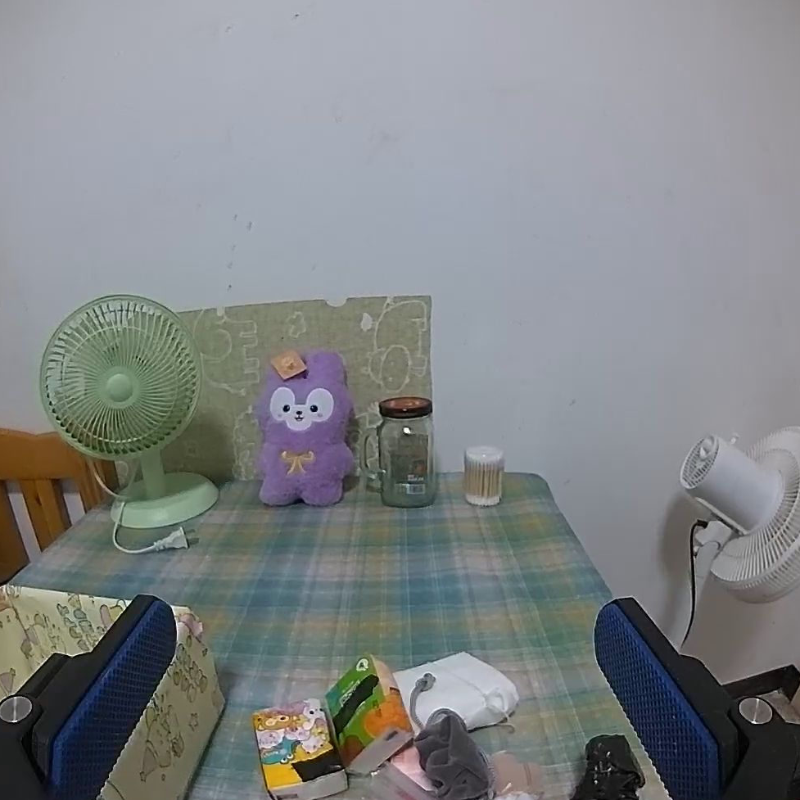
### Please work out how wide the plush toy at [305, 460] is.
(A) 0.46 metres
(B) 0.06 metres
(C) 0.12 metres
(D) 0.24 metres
(C)

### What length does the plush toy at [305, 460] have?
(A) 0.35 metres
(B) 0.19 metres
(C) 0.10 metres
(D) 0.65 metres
(B)

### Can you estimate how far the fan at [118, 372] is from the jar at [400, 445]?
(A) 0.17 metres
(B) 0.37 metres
(B)

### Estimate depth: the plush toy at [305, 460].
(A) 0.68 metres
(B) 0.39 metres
(A)

